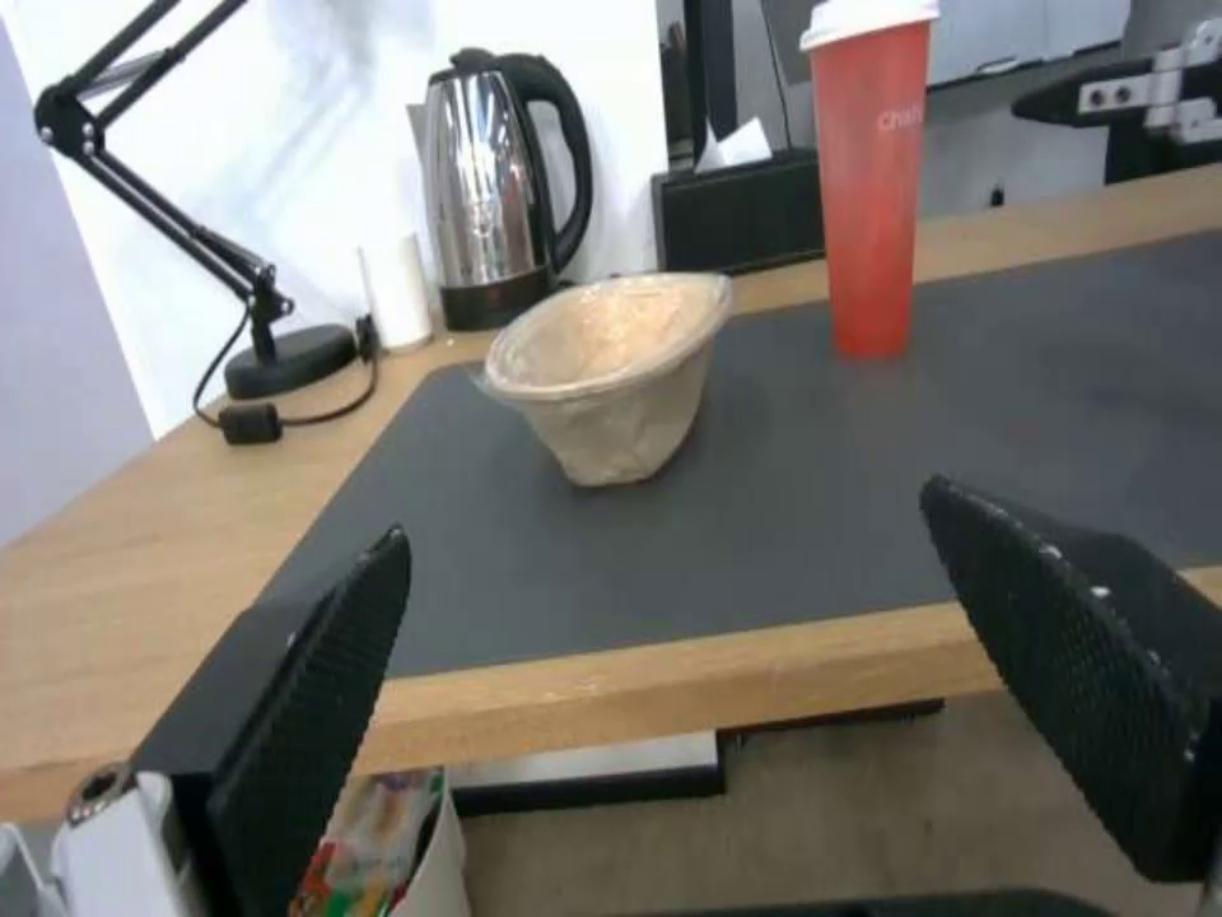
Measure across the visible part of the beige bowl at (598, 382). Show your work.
Actual size ≈ 11.8 cm
Opposite edges: (495, 396), (705, 369)
Size in the image = sqrt((705 - 495)^2 + (396 - 369)^2) = 212 px
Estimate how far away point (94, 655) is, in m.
0.32
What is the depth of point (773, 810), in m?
1.20
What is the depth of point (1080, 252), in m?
0.61
